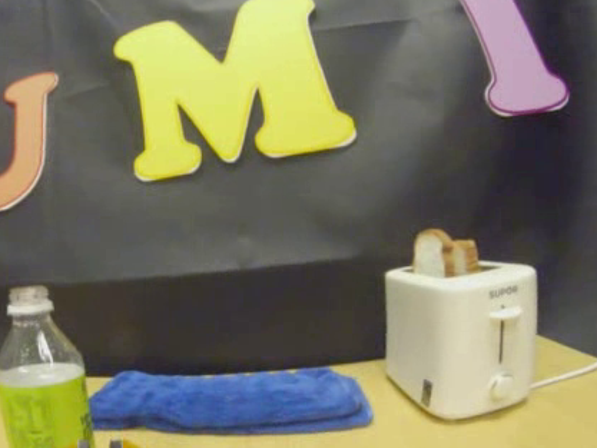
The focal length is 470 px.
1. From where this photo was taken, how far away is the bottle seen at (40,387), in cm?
22.7
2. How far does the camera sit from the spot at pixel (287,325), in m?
0.666
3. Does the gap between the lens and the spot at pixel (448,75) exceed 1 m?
Nope.
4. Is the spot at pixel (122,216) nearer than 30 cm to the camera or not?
Nope.
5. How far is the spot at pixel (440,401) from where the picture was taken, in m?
0.438
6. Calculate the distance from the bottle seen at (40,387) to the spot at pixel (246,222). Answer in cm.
45.9
